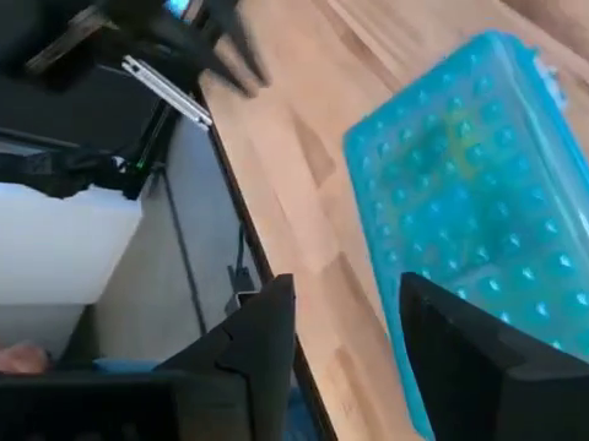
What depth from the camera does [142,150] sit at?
74.4 cm

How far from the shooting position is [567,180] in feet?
0.550

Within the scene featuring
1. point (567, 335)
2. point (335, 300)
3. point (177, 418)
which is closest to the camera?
point (177, 418)

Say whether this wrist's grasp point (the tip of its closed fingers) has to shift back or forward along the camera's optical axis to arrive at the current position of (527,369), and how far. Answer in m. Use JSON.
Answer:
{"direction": "back", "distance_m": 0.053}

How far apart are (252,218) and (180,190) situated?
2.127 m

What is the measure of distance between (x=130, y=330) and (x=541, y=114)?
3065 mm

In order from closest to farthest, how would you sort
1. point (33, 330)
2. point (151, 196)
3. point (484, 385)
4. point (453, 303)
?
point (484, 385) → point (453, 303) → point (151, 196) → point (33, 330)

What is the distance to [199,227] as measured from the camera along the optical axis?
7.324ft

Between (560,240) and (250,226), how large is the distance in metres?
0.351

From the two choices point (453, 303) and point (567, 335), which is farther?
point (567, 335)

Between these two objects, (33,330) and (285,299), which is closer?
(285,299)

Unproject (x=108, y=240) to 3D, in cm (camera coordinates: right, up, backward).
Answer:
(-145.3, -15.9, -319.4)

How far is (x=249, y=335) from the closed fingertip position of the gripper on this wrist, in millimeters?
45

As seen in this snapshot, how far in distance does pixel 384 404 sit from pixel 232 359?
27.7 cm

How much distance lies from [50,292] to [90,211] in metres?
0.979

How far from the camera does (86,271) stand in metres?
3.354

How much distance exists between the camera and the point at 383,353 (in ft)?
1.007

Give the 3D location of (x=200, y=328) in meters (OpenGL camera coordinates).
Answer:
(-0.482, -0.561, -2.082)

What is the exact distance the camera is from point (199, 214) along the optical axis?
88.70 inches

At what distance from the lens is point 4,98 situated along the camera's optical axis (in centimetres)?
228.4

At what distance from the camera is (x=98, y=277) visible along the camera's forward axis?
3.447 m

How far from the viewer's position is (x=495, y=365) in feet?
0.193

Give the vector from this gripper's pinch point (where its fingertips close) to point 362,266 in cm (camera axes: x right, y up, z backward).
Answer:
(4.2, -2.0, -22.7)

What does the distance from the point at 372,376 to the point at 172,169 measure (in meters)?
2.526

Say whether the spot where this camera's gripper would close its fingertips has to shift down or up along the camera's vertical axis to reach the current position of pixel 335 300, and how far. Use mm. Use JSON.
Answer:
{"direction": "down", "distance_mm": 52}

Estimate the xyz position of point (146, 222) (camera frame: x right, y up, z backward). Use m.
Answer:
(-1.051, -0.013, -2.901)

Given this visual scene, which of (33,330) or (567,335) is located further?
(33,330)
